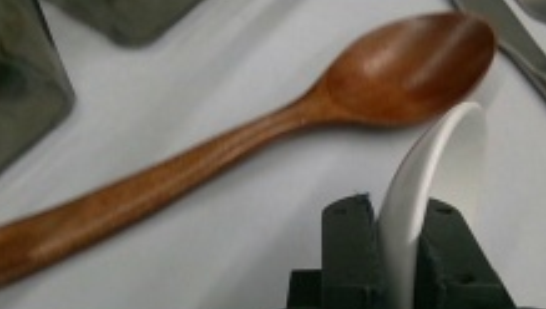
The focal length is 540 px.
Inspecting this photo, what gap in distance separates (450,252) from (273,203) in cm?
9.3

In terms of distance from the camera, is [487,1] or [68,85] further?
[487,1]

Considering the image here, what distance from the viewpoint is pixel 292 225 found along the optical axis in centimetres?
16.5

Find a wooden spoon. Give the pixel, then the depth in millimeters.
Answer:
(220,143), 169 millimeters

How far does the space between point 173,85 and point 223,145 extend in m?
0.037

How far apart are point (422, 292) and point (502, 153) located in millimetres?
120

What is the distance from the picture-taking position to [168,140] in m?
0.180

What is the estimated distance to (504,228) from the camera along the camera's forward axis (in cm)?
16.6

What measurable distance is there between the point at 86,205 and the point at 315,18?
0.112 m

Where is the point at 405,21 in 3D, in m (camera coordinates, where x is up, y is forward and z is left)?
(0.049, 0.199, -0.049)

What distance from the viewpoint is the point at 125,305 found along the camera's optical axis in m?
0.149

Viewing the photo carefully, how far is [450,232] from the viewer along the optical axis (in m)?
0.087

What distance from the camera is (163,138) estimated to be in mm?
181

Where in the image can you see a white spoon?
[435,175]

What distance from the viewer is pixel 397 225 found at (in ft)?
0.307

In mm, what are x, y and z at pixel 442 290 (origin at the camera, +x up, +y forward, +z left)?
(-18, 70, -23)

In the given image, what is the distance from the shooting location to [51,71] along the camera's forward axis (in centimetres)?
16.9

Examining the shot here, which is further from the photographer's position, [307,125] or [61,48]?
[61,48]

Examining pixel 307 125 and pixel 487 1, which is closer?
pixel 307 125
